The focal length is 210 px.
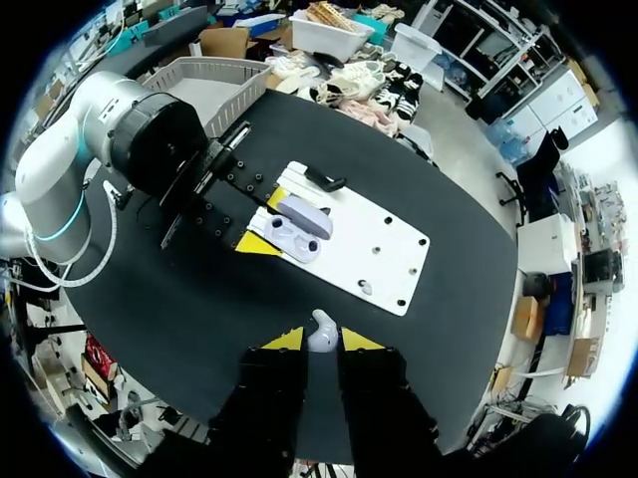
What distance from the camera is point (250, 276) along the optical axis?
1.014 ft

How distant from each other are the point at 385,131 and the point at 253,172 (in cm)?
64.3

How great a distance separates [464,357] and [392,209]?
0.37 metres

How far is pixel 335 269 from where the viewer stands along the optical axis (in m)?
0.33

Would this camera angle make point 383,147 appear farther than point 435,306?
Yes

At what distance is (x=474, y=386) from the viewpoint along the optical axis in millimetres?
346

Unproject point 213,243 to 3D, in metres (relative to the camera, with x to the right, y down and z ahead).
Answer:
(-0.176, -0.011, 0.307)

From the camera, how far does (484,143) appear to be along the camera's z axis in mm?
1763

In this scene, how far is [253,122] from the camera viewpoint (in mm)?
364

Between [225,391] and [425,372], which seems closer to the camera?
[225,391]

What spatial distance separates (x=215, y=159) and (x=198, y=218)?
0.166 feet

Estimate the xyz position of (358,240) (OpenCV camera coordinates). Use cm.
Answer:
(5.8, -1.6, 34.3)

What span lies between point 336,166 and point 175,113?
1.047ft

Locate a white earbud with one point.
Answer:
[320, 329]

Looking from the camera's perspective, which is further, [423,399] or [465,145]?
[465,145]

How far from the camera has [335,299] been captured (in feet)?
1.07

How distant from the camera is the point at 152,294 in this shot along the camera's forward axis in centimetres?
26.8

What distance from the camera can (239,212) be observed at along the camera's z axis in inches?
12.75
